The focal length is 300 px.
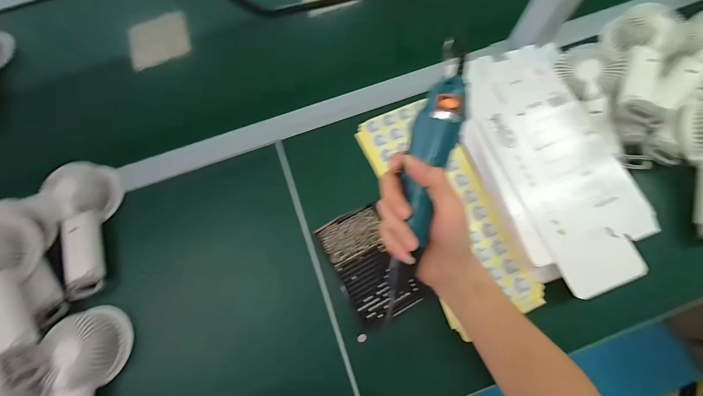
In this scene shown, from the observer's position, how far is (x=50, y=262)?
15.17 inches

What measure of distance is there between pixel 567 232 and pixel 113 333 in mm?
560

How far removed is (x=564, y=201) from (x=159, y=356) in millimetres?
544

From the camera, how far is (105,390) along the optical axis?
35.6 cm

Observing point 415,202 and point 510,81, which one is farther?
point 510,81

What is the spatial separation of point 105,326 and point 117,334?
0.017m

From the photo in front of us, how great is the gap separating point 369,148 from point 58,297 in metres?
0.456

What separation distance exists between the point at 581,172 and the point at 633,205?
0.067m

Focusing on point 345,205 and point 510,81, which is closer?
point 510,81

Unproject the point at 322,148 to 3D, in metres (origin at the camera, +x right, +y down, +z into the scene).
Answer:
(-0.046, -0.079, 0.471)

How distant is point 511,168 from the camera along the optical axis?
1.244ft

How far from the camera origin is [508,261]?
1.239 feet

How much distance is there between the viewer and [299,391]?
43.2 cm

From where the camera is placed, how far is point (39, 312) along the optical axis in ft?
1.217

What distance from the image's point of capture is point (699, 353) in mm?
877

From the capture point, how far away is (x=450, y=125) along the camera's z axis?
27.0 centimetres

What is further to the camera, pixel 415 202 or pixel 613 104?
pixel 613 104

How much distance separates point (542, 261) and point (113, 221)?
1.857 ft

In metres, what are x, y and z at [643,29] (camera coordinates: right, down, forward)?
(0.381, -0.220, 0.386)

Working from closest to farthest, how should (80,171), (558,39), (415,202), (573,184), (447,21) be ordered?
(415,202), (573,184), (80,171), (558,39), (447,21)

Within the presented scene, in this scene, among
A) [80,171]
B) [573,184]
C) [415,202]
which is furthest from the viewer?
[80,171]

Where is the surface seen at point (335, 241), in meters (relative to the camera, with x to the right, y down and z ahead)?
(-0.020, 0.057, 0.385)

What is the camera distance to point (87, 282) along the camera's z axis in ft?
1.243
